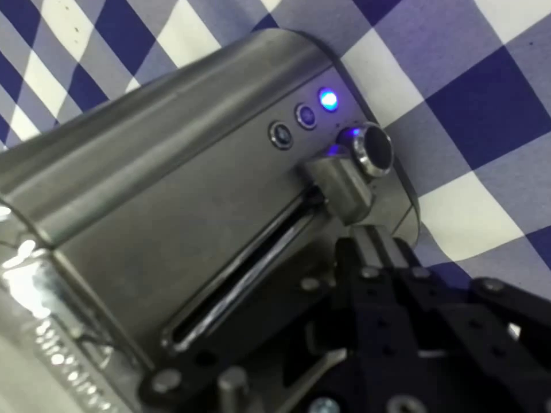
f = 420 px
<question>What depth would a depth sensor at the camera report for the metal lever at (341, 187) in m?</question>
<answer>0.164</answer>
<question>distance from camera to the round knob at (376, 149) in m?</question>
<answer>0.181</answer>
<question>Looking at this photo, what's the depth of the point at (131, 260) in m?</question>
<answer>0.119</answer>
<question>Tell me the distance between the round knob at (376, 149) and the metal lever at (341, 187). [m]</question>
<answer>0.030</answer>
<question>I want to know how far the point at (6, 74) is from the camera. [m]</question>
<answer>0.411</answer>
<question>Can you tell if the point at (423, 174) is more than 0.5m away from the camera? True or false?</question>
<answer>False.</answer>
